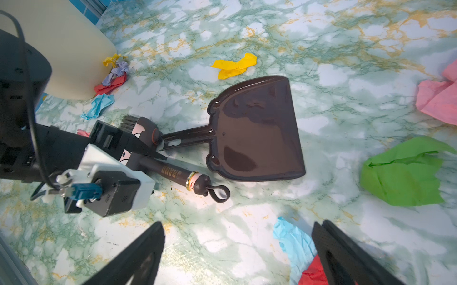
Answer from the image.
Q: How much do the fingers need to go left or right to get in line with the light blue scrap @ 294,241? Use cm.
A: 6.3 centimeters to the right
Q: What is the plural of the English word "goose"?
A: The plural of "goose" is "geese".
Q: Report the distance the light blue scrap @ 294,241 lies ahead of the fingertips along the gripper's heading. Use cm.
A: 5.3 centimeters
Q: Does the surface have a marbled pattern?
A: Yes, the surface has a marbled pattern.
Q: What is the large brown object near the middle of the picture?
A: It is a dustpan.
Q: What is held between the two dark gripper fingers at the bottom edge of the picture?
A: Nothing that can be seen.
